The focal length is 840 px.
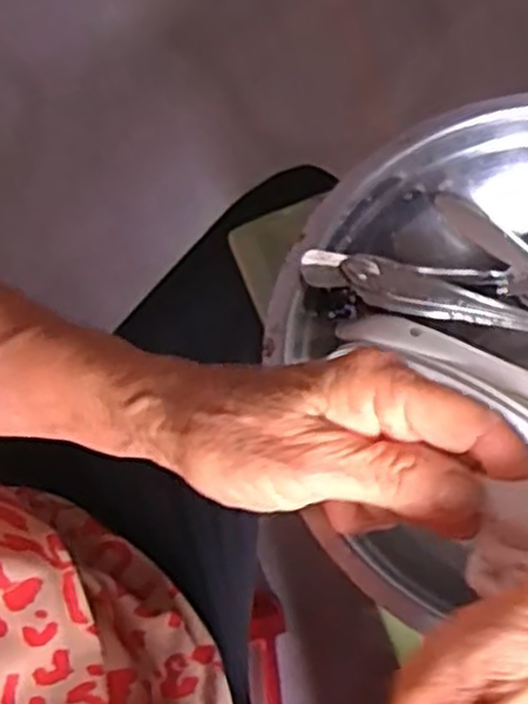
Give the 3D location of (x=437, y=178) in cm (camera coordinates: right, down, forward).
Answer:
(9.0, -8.7, 42.1)

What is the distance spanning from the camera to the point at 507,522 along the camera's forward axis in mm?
250

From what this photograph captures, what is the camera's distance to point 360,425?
0.262m

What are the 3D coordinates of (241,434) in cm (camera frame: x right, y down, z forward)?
(-0.5, 2.6, 26.4)

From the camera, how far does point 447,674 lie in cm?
22.5

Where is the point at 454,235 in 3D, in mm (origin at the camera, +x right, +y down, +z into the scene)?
(100, -59, 424)

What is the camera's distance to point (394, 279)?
394mm

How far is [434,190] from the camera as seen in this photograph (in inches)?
16.66

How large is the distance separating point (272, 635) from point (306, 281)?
1.710ft

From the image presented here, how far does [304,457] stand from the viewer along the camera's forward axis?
0.256 meters

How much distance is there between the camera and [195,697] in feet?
1.470

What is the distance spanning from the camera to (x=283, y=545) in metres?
0.897

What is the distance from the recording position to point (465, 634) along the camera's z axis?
22.1 centimetres

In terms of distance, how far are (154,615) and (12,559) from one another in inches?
5.18
